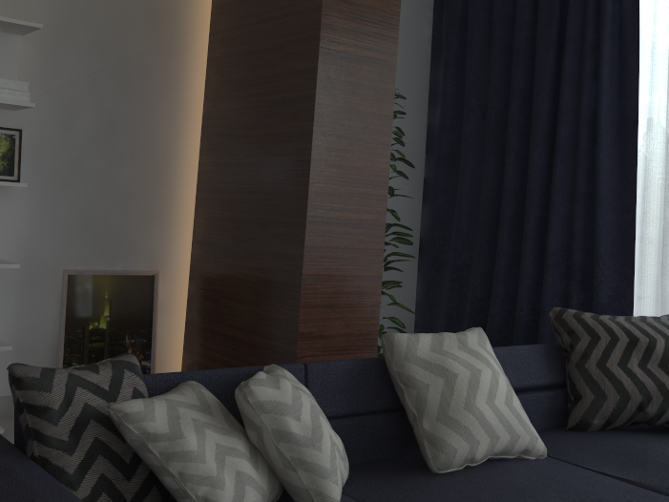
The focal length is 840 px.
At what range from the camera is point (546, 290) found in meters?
4.61

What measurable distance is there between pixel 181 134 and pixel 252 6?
0.84 metres

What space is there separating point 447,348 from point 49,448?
1.30m

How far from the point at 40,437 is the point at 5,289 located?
7.96 feet

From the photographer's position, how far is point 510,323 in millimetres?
4932

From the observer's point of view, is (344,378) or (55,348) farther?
(55,348)

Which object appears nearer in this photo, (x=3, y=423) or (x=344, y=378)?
(x=344, y=378)

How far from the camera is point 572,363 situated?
326 centimetres

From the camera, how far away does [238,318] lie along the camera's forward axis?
414cm

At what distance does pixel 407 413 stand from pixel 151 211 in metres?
2.34

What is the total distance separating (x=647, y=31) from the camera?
4.26m

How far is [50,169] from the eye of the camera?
165 inches

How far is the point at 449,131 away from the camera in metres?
5.31

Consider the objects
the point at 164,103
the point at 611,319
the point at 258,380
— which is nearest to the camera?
the point at 258,380

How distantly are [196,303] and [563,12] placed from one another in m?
2.59

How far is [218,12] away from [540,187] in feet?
6.63

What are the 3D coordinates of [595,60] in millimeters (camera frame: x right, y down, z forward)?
(1432, -1038, 4459)

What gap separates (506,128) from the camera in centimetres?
497

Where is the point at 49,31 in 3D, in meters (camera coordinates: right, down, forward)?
(-1.39, -1.07, 4.13)

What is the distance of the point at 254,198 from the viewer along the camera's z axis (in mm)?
4060

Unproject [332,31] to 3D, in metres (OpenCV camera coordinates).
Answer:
(-0.01, -0.98, 3.71)

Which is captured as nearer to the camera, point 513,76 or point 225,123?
point 225,123

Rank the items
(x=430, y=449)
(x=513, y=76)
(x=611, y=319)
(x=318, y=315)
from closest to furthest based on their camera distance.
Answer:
(x=430, y=449) < (x=611, y=319) < (x=318, y=315) < (x=513, y=76)
